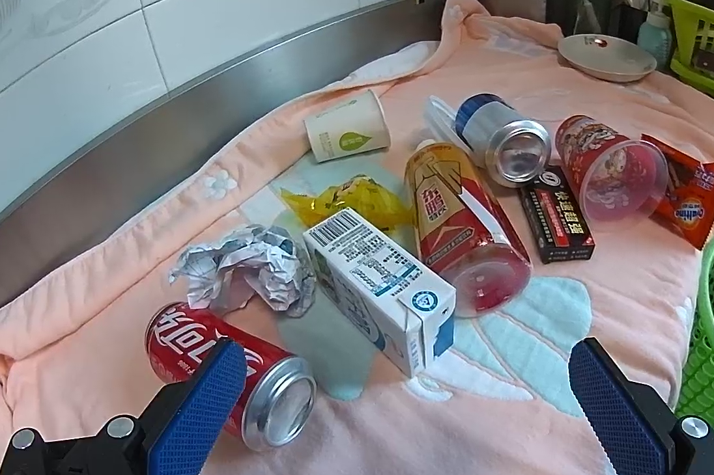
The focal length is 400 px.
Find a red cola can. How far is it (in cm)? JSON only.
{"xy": [184, 341], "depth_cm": 20.8}
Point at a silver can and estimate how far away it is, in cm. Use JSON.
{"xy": [503, 140], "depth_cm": 32.5}
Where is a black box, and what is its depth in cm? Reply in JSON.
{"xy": [558, 215], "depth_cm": 32.8}
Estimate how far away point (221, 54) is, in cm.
41.6
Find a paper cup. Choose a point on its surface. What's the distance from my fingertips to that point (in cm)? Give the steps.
Where the fingertips would meet: at (406, 333), depth ~ 13.1 cm
Paper cup: at (348, 127), depth ~ 41.2 cm
Forward = object depth - fingertip depth = 41.2 - 13.1 = 28.1 cm
Right of the fingertips ~ -6.2 cm
Down from the fingertips ~ -14.1 cm
Total distance = sqrt(forward**2 + right**2 + down**2) = sqrt(28.1**2 + (-6.2)**2 + (-14.1)**2) = 32.0 cm
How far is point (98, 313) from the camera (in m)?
0.297
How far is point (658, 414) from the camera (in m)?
0.068
